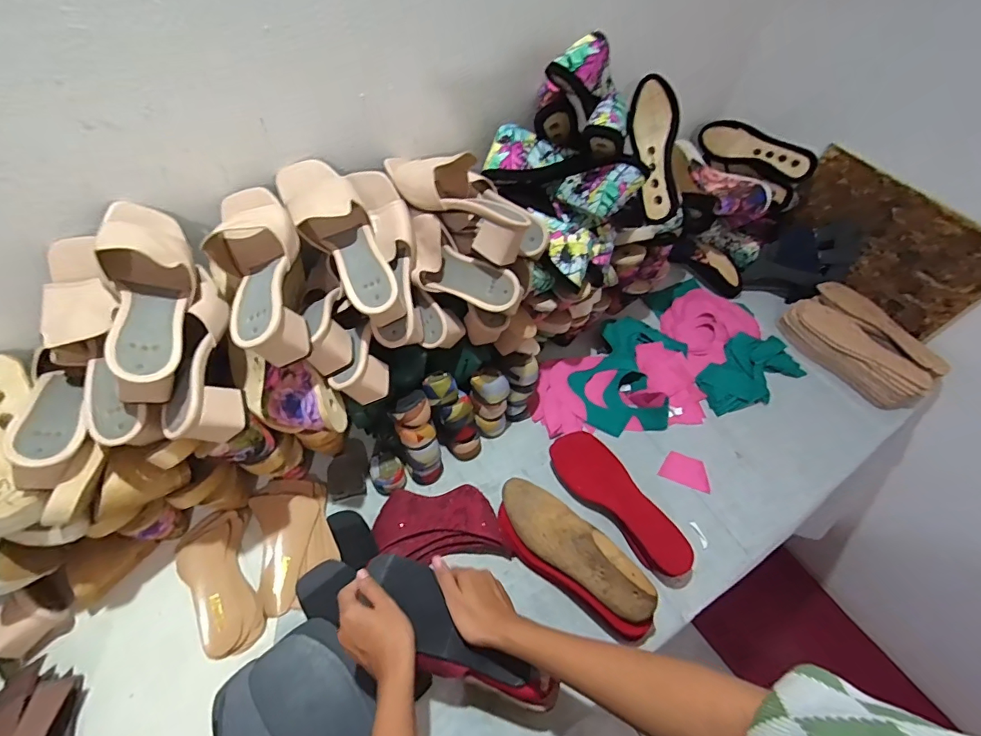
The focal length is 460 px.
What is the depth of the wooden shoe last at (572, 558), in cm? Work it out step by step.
Endpoints: (502, 491), (655, 610)
True size ≈ 25.2 cm
Apparent size = √((655 - 502)² + (610 - 491)²) = 194 px
Distance from the camera = focal length × true size / apparent size = 460 × 25.2 / 194 = 59.8 cm
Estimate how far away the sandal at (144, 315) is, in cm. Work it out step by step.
Endpoints: (139, 204), (156, 403)
True size ≈ 20.9 cm
Apparent size = √((156 - 139)² + (403 - 204)²) = 200 px
Distance from the camera = focal length × true size / apparent size = 460 × 20.9 / 200 = 48.1 cm
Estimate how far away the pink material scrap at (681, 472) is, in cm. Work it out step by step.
Endpoints: (658, 470), (710, 490)
True size ≈ 9.2 cm
Apparent size = √((710 - 658)² + (490 - 470)²) = 56 px
Distance from the camera = focal length × true size / apparent size = 460 × 9.2 / 56 = 75.6 cm
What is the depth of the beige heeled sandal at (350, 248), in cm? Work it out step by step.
Endpoints: (299, 161), (384, 324)
True size ≈ 23.1 cm
Apparent size = √((384 - 299)² + (324 - 161)²) = 184 px
Distance from the camera = focal length × true size / apparent size = 460 × 23.1 / 184 = 57.8 cm
